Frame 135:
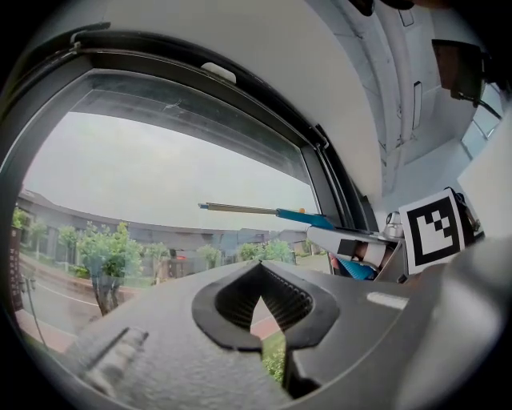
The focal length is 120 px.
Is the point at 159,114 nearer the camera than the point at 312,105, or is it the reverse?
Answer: the point at 159,114
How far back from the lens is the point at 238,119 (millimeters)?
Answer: approx. 293 mm
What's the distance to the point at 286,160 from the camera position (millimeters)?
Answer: approx. 378 mm
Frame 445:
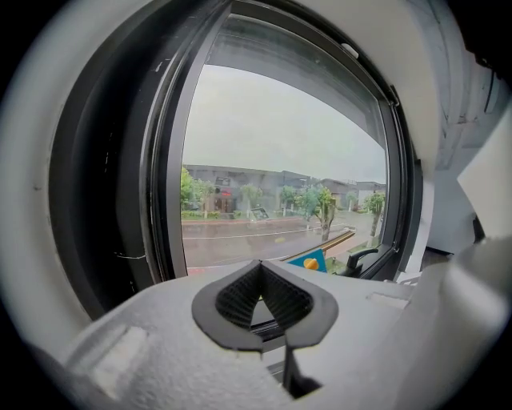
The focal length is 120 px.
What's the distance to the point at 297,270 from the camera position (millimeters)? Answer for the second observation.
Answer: approx. 83 mm
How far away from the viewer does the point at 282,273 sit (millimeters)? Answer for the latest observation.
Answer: approx. 79 mm
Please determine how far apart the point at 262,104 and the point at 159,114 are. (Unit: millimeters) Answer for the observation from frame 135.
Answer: approx. 227 mm
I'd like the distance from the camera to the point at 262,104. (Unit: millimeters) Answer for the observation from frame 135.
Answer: approx. 242 mm
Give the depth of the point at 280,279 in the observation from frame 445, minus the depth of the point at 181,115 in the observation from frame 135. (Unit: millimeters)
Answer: -121 mm
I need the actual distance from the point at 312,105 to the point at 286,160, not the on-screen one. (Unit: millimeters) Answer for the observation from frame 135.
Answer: approx. 268 mm
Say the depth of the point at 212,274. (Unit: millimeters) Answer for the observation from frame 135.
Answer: approx. 77 mm
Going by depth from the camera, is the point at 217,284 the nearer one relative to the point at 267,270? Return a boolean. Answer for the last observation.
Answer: true
